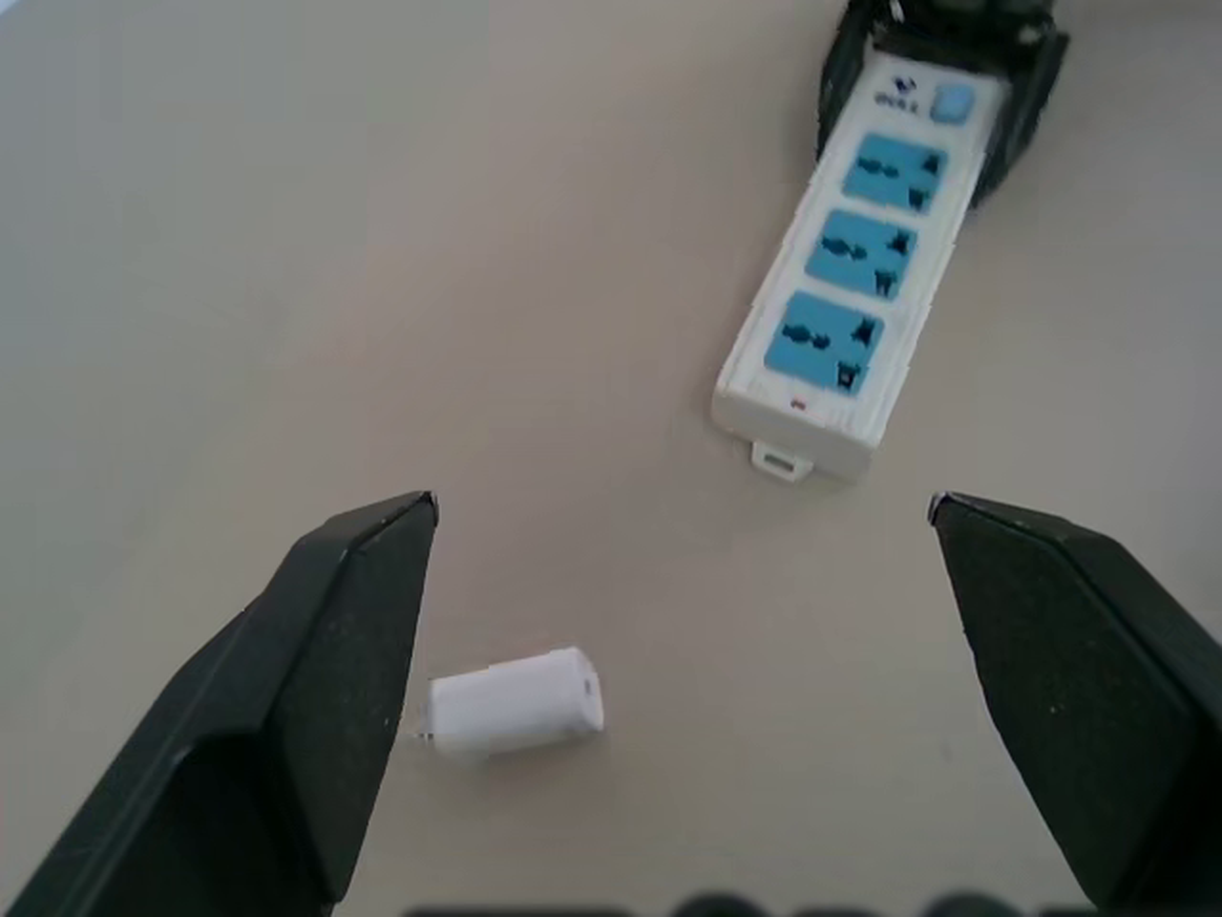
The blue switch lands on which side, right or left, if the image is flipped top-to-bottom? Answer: right
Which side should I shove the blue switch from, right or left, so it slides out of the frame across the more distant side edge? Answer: right
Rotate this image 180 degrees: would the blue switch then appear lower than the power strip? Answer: yes
